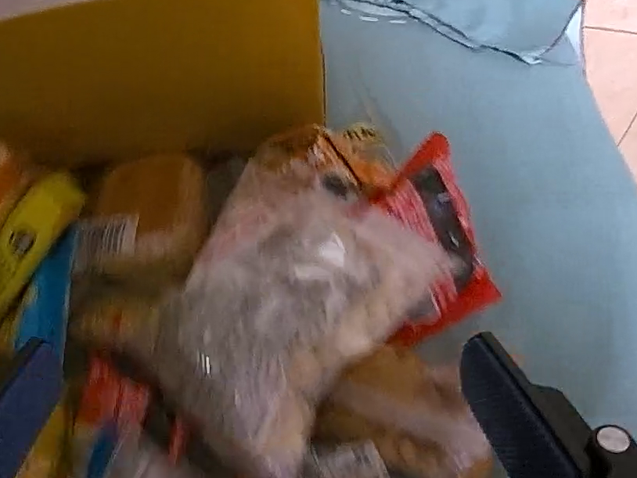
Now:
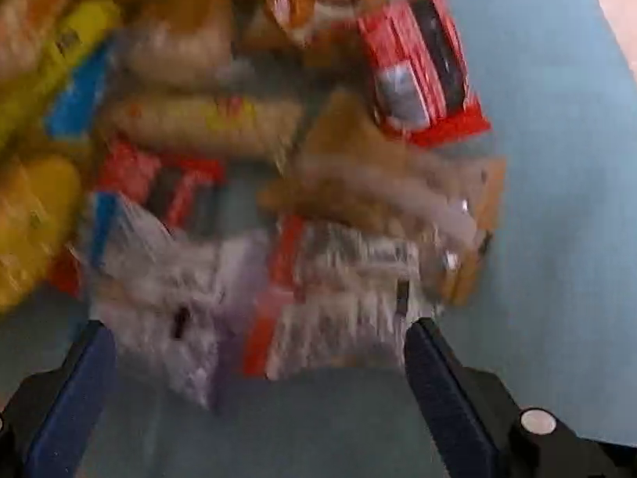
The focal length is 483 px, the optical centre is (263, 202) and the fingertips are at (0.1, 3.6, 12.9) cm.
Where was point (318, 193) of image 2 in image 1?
[324, 423]
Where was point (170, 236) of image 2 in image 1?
[172, 476]
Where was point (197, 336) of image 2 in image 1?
out of view
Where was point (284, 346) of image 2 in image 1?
out of view
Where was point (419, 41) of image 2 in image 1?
[428, 228]
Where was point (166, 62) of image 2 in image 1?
[139, 266]
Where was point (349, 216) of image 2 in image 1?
[357, 436]
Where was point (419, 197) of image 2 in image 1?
[431, 421]
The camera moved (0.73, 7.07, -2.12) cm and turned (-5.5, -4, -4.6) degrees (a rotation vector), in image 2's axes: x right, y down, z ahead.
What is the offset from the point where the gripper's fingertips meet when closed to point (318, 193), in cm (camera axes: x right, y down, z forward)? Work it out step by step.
Match in image 1: (324, 423)
Lens distortion: too large to triangulate
Estimated depth ≈ 19.7 cm
Right of the camera = (x − centre x) × depth / focal length = (318 − 263) × 19.7 / 483 = 2.2 cm
Down from the camera = (y − centre y) × depth / focal length = (193 − 202) × 19.7 / 483 = -0.4 cm
Offset = (right, down, depth) − fingertips = (2.2, -0.4, 19.7) − (0.1, 3.6, 12.9) = (2.1, -4.0, 6.8) cm
Between the fingers? no
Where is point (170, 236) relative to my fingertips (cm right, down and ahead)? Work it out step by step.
Match in image 1: (172, 476)
Lens distortion: too large to triangulate
Estimated depth ≈ 17.5 cm
Right of the camera = (x − centre x) × depth / focal length = (170 − 263) × 17.5 / 483 = -3.4 cm
Down from the camera = (y − centre y) × depth / focal length = (236 − 202) × 17.5 / 483 = 1.2 cm
Offset = (right, down, depth) − fingertips = (-3.4, 1.2, 17.5) − (0.1, 3.6, 12.9) = (-3.5, -2.4, 4.6) cm
Between the fingers? no
